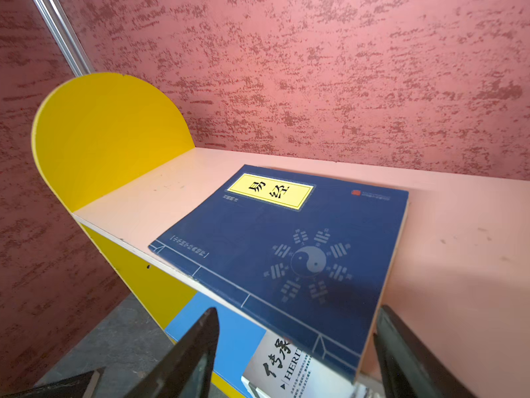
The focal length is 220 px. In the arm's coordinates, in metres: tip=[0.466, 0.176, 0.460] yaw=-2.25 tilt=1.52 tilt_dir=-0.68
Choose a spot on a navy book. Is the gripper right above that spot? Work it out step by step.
Navy book: at (288, 242)
Going straight down, the gripper lands at: (302, 356)
Offset right in the image ≈ -0.007 m
Offset up in the image ≈ 0.070 m
Image right, in the arm's axes = (cos(yaw), sin(yaw)) = (cos(-2.25), sin(-2.25)) = (-0.628, -0.778)
Image up, in the arm's axes = (-sin(yaw), cos(yaw)) = (0.778, -0.628)
Move = offset right * image right + offset up * image up = -0.007 * (-0.628, -0.778) + 0.070 * (0.778, -0.628) = (0.059, -0.039) m
New position = tip + move = (0.466, 0.176) + (0.059, -0.039) = (0.525, 0.137) m
Distance to move = sqrt(0.059^2 + (-0.039)^2) = 0.071 m
Lined up (within 0.02 m)? 0.071 >= 0.02, so no
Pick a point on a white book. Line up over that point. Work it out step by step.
White book: at (283, 373)
Going straight down, the gripper lands at: (302, 356)
Offset right in the image ≈ -0.046 m
Offset up in the image ≈ 0.085 m (measured parallel to the ground, though from here the point appears below the landing spot)
Image right, in the arm's axes = (cos(yaw), sin(yaw)) = (cos(-2.25), sin(-2.25)) = (-0.628, -0.778)
Image up, in the arm's axes = (-sin(yaw), cos(yaw)) = (0.778, -0.628)
Move = offset right * image right + offset up * image up = -0.046 * (-0.628, -0.778) + 0.085 * (0.778, -0.628) = (0.095, -0.018) m
New position = tip + move = (0.466, 0.176) + (0.095, -0.018) = (0.561, 0.158) m
Distance to move = sqrt(0.095^2 + (-0.018)^2) = 0.097 m
Already lined up (within 0.02 m)? 0.097 >= 0.02, so no
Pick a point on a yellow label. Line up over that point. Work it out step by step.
Yellow label: at (288, 194)
Going straight down, the gripper lands at: (302, 356)
Offset right in the image ≈ -0.009 m
Offset up in the image ≈ 0.125 m
Image right, in the arm's axes = (cos(yaw), sin(yaw)) = (cos(-2.25), sin(-2.25)) = (-0.628, -0.778)
Image up, in the arm's axes = (-sin(yaw), cos(yaw)) = (0.778, -0.628)
Move = offset right * image right + offset up * image up = -0.009 * (-0.628, -0.778) + 0.125 * (0.778, -0.628) = (0.103, -0.071) m
New position = tip + move = (0.466, 0.176) + (0.103, -0.071) = (0.569, 0.105) m
Distance to move = sqrt(0.103^2 + (-0.071)^2) = 0.125 m
Already lined up (within 0.02 m)? 0.125 >= 0.02, so no
